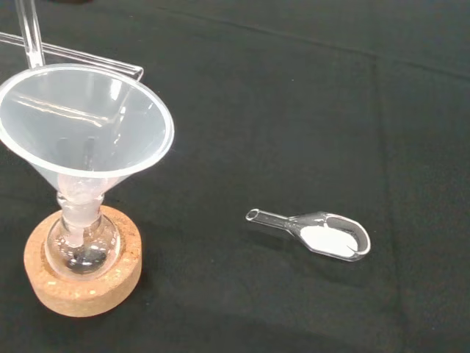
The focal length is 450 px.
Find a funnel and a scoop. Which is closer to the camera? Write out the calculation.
Funnel: at (89, 126), depth ≈ 26.1 cm
Scoop: at (333, 235), depth ≈ 38.7 cm
Comparison: 26.1 < 38.7
Answer: funnel
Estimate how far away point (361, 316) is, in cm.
35.2
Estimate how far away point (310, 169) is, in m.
0.45
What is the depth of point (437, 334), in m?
0.35
